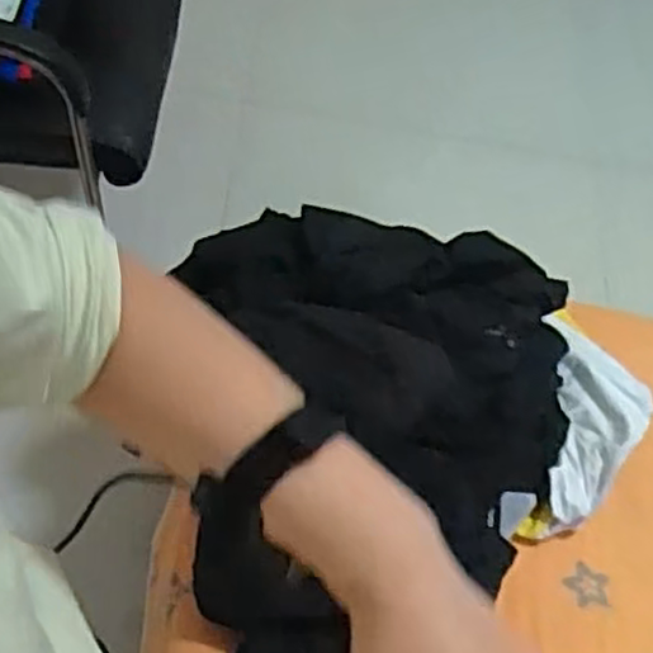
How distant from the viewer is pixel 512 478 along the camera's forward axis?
96.2 cm

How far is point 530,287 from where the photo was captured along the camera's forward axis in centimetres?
97.8

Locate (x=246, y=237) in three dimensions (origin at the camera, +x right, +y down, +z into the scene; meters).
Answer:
(-0.092, -0.102, 1.017)

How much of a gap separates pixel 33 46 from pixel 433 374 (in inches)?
23.98

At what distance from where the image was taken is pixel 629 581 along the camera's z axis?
973mm

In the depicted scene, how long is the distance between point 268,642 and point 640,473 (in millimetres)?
457

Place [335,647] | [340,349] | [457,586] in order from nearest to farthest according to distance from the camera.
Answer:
1. [457,586]
2. [335,647]
3. [340,349]

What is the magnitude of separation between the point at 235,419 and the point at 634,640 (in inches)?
27.32

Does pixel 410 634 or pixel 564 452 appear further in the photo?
pixel 564 452

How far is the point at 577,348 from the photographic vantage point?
1.035 metres

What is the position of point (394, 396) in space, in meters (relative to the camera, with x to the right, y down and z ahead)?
(0.069, 0.072, 0.943)

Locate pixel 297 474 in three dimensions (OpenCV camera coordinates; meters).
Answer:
(-0.013, 0.065, 0.393)

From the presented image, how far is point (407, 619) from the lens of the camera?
0.378 meters

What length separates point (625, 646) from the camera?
93.6 cm

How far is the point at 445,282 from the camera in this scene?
3.232ft

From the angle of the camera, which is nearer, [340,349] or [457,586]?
[457,586]

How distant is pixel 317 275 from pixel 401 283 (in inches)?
3.50

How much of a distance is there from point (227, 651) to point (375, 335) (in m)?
0.343

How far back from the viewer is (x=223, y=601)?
84.7 cm

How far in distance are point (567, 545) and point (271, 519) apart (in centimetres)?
64.9

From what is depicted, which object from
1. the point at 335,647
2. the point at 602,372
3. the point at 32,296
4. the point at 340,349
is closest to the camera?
the point at 32,296

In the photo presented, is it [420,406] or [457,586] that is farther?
[420,406]

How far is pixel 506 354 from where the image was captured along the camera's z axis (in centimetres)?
94.3
